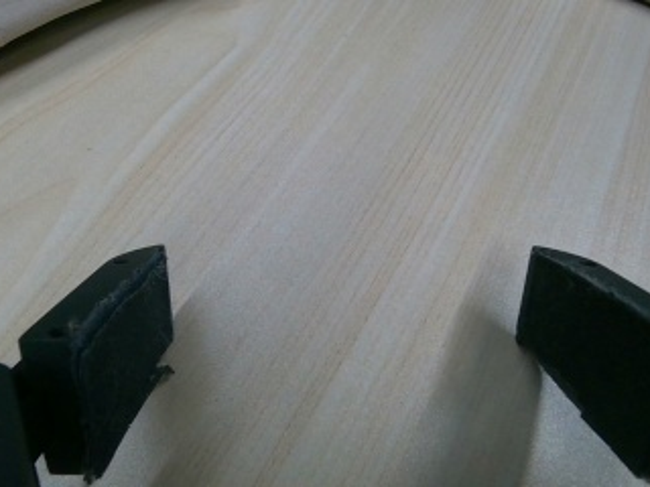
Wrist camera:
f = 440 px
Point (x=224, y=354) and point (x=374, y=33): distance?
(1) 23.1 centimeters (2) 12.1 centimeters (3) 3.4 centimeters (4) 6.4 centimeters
(2)
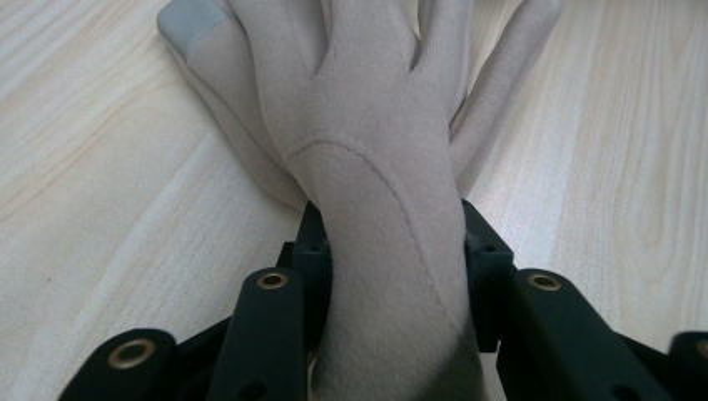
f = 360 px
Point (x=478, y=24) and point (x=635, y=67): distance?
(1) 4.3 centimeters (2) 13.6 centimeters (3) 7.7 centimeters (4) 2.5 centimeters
(3)
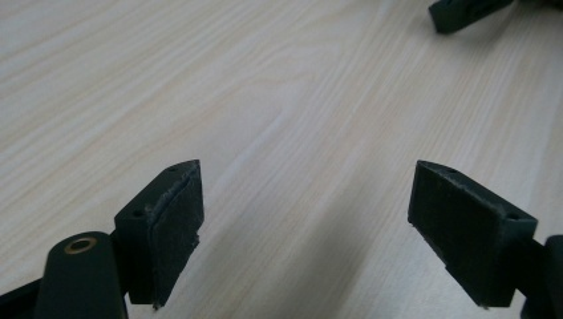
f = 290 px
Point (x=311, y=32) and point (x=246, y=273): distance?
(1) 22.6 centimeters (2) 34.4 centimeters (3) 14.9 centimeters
(3)
